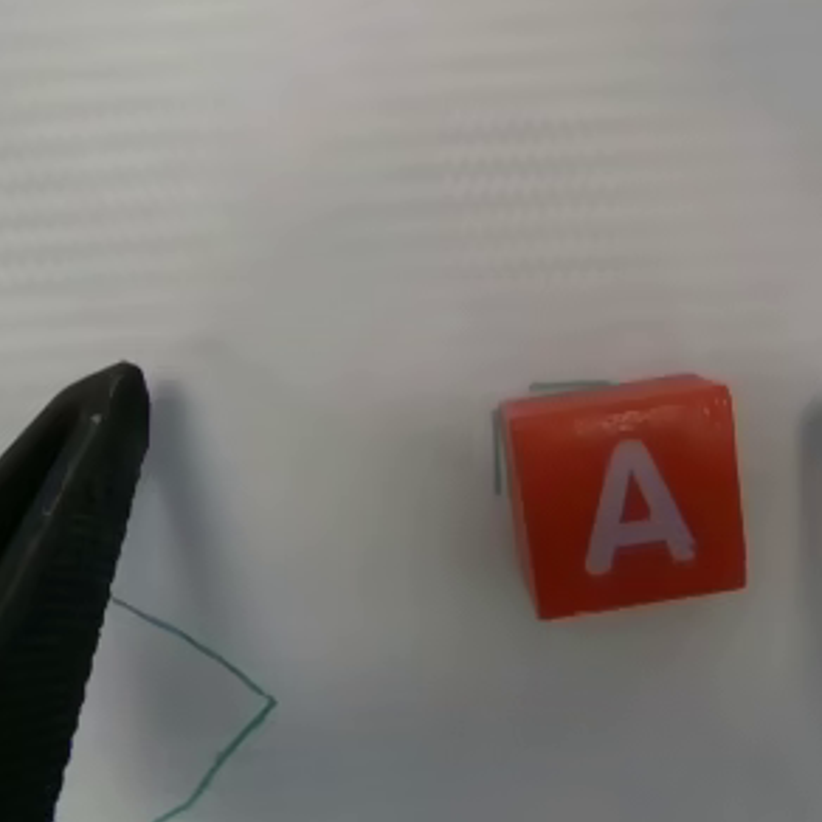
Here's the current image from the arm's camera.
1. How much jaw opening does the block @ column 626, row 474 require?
Approx. 3.0cm.
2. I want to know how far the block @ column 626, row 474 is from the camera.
Approx. 12.2cm.
